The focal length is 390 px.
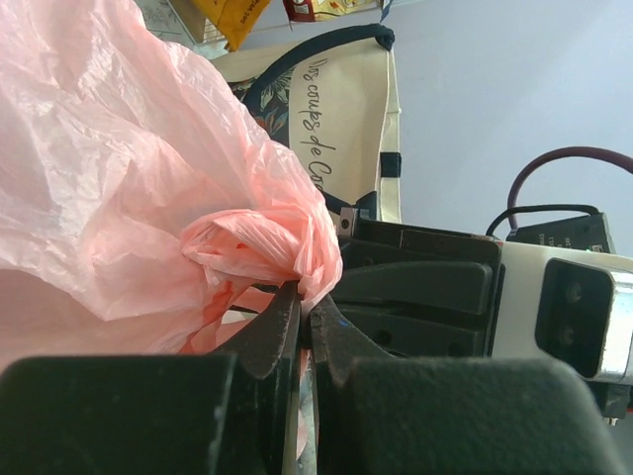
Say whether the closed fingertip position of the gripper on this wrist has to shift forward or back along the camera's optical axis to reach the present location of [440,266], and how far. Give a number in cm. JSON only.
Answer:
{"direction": "forward", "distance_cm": 2.4}

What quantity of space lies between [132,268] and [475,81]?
0.692m

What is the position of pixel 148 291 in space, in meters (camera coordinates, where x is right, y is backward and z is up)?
(-0.055, -0.132, -0.017)

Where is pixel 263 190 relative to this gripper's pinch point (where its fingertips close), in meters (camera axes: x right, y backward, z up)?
(-0.015, 0.005, 0.037)

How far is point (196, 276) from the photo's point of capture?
13.8cm

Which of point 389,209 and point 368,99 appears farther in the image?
point 389,209

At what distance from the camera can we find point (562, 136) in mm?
658

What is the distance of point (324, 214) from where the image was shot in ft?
0.451

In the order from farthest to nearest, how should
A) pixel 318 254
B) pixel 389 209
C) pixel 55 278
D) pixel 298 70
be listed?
1. pixel 389 209
2. pixel 298 70
3. pixel 318 254
4. pixel 55 278

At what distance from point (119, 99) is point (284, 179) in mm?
69

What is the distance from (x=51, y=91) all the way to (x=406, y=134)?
65.2cm

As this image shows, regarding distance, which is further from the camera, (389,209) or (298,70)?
(389,209)

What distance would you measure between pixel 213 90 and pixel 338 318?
104 millimetres

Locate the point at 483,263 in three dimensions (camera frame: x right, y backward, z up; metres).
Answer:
(0.078, -0.172, -0.010)

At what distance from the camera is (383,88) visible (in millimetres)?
369

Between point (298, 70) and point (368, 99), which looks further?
point (298, 70)

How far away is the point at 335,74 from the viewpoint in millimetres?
389

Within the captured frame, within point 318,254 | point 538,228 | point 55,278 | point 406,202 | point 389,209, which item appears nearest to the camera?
point 55,278

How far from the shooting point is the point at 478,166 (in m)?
0.700

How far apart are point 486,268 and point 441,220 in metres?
0.601

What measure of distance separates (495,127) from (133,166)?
68.8 centimetres

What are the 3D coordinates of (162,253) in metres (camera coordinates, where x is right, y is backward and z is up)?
(-0.051, -0.135, -0.004)

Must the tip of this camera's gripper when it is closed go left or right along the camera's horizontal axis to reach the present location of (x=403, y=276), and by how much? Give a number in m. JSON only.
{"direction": "right", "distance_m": 0.044}

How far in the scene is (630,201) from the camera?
0.663 meters

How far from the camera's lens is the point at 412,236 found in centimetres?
19.8

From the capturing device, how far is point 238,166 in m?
0.149

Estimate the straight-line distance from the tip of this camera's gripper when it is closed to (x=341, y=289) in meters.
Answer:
0.034
